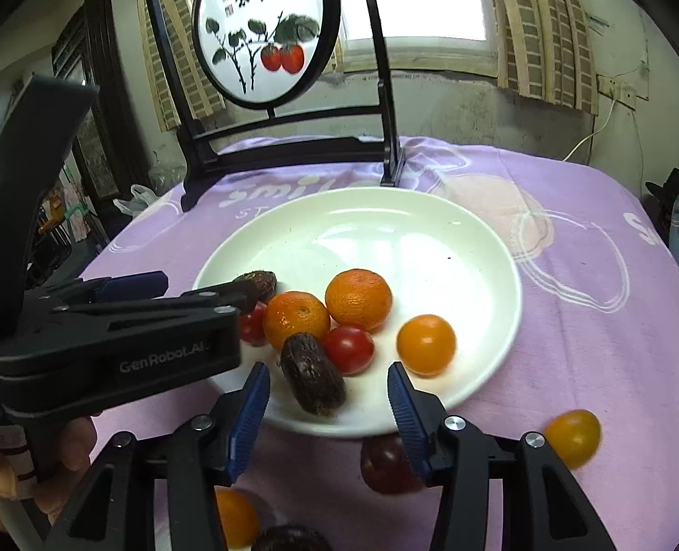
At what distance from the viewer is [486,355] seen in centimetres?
14.2

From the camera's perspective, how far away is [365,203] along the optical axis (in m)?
0.297

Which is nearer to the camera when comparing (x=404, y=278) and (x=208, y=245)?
(x=404, y=278)

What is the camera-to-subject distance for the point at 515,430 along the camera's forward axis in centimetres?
12.9

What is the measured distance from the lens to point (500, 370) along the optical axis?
16.1 centimetres

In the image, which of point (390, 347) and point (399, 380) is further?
point (390, 347)

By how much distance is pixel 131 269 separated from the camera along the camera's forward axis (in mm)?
315

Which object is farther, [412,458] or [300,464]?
[300,464]

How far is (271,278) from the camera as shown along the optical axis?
219mm

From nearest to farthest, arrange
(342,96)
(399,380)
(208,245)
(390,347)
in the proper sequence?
(399,380) < (390,347) < (208,245) < (342,96)

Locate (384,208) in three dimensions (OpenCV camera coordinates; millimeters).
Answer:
(46, -71, 289)

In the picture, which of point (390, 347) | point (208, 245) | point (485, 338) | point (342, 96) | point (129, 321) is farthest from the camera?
point (342, 96)

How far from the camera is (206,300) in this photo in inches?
3.72

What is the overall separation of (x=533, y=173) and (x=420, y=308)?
0.311 meters

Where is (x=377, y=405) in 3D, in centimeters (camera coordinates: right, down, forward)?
(2.2, 7.4, 14.9)

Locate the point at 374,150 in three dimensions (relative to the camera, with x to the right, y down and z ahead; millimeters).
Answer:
(48, -171, 360)

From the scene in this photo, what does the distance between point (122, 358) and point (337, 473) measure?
12.8cm

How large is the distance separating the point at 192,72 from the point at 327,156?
91.9 centimetres

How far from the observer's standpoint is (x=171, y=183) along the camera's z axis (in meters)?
1.244

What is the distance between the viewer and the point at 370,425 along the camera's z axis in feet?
0.385

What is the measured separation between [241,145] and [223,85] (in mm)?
203

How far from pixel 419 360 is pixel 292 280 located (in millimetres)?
139

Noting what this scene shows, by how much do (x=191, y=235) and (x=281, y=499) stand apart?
1.097 feet
